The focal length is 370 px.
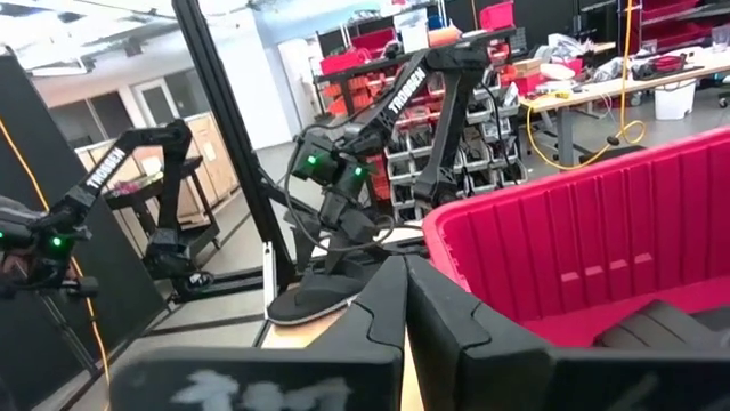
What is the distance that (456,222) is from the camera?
0.457 m

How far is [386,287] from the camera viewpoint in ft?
0.262

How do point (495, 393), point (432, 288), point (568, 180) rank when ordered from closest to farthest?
point (495, 393) → point (432, 288) → point (568, 180)

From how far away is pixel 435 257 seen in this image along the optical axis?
14.92 inches

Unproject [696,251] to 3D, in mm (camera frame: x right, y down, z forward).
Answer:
(426, 58, 469)

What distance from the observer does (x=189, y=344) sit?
2118 millimetres

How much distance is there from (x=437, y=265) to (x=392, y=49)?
6.588 ft

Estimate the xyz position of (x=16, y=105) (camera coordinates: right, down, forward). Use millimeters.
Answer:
(-1870, -542, 1945)

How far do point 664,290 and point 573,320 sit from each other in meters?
0.129

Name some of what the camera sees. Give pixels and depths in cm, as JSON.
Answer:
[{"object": "flip-flop", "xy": [319, 299], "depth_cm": 64.6}]

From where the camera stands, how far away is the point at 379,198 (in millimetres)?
2802

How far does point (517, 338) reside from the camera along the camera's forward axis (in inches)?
2.31

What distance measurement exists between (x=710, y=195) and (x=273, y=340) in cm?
65.2

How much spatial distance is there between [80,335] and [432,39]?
2.593 m

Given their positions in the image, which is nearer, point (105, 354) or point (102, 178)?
point (102, 178)

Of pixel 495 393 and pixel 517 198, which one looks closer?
pixel 495 393

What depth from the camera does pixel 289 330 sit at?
640mm

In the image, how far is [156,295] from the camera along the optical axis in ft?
8.299
